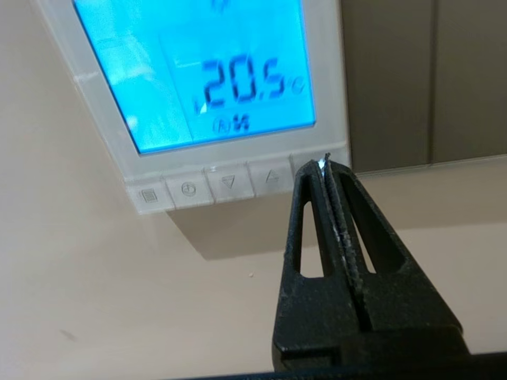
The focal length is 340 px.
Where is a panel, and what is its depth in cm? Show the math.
Location: (97, 105)
Edges: (87, 107), (345, 90)
Size in the image = √((345 − 87)² + (107 − 90)²) = 259 px
Real size ≈ 8.2 cm
Distance from the camera = focal length × real size / size in the image = 340 × 8.2 / 259 = 10.8 cm
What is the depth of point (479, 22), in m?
0.10
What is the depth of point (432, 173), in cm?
14.3
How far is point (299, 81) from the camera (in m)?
0.11
